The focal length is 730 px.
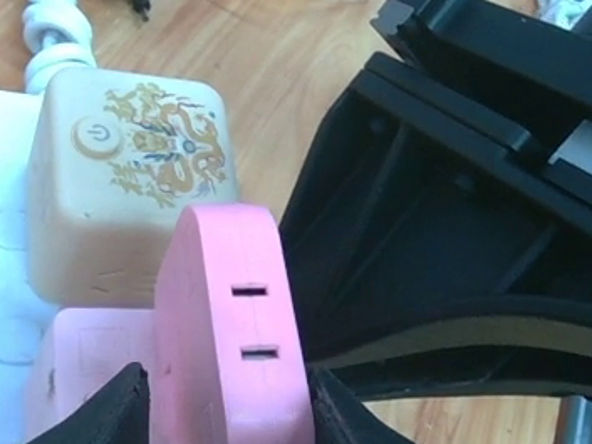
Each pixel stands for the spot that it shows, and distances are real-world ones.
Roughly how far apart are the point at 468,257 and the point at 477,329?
1.6cm

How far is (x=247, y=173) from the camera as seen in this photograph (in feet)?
1.129

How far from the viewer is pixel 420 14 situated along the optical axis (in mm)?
151

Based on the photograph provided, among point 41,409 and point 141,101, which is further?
point 141,101

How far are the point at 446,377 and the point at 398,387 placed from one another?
1.3cm

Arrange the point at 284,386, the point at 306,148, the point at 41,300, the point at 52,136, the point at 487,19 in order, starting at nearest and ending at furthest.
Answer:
1. the point at 284,386
2. the point at 487,19
3. the point at 52,136
4. the point at 41,300
5. the point at 306,148

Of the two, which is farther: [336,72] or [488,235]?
[336,72]

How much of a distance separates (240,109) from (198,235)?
0.758 feet

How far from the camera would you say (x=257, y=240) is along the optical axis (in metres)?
0.140

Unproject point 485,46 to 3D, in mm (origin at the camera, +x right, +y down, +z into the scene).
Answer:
(35, -33, 144)

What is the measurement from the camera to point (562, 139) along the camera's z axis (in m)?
0.138

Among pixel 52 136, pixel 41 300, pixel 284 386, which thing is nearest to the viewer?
pixel 284 386

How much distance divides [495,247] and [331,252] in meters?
0.042

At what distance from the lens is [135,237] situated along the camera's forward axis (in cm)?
20.3

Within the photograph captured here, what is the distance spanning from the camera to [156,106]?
0.729 feet

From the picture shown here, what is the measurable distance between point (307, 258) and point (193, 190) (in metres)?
0.053

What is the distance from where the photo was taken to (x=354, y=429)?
4.09 inches

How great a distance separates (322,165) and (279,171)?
181 millimetres

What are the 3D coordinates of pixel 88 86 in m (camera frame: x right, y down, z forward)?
(-0.062, -0.040, 0.214)

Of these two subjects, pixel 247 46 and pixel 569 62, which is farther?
pixel 247 46

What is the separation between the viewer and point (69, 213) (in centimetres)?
19.4

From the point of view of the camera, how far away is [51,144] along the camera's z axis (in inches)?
7.88

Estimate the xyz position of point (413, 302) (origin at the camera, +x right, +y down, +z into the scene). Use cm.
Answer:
(2.4, 1.7, 15.1)
